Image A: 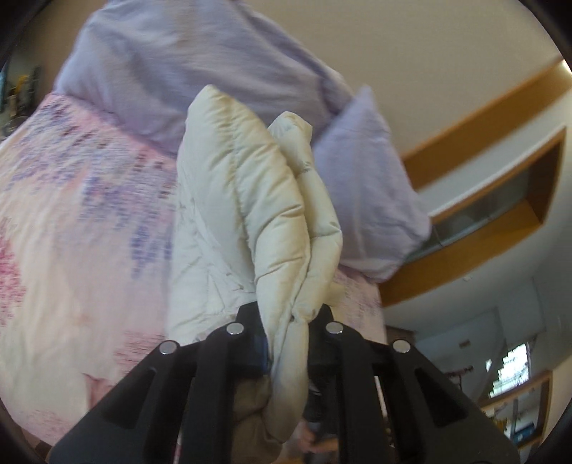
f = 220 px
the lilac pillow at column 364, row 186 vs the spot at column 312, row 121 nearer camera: The spot at column 312, row 121
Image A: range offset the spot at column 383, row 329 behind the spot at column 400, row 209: 177 mm
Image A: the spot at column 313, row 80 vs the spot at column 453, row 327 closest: The spot at column 313, row 80
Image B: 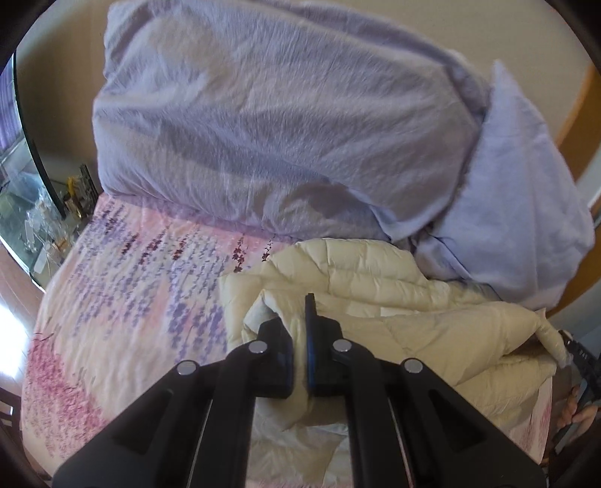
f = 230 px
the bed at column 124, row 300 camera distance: 219 mm
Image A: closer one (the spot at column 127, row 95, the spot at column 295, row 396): The spot at column 295, row 396
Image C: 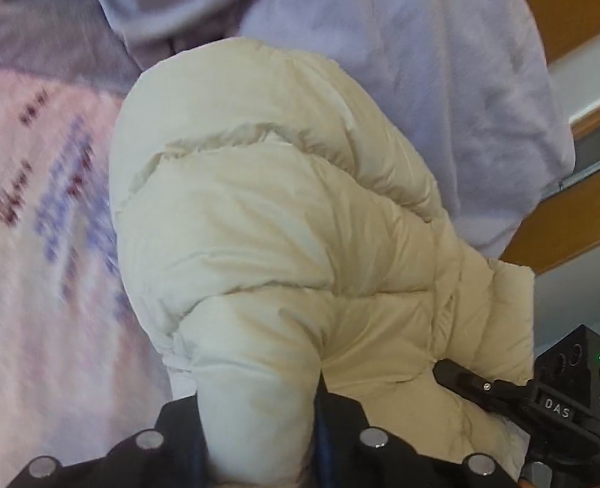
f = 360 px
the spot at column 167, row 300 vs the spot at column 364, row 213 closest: The spot at column 167, row 300
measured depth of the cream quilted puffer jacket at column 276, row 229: 101 mm
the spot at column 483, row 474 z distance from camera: 60 mm
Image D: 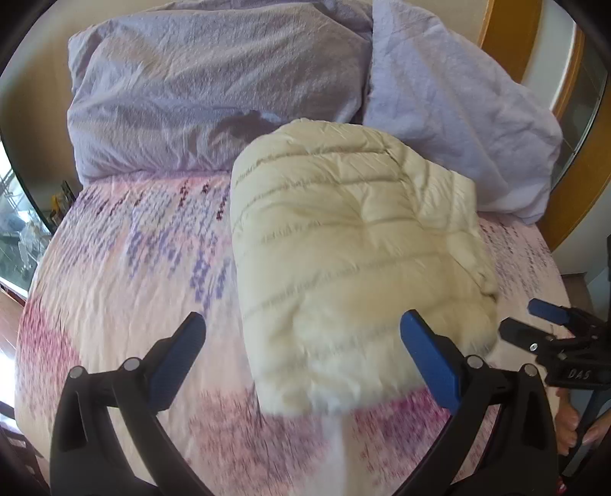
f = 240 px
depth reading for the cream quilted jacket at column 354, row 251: 171 mm
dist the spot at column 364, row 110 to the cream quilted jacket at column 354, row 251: 278 mm
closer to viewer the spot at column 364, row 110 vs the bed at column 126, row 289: The bed at column 126, row 289
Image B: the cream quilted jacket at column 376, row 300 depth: 265 mm
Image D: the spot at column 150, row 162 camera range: 310 mm
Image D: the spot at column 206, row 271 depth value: 253 mm
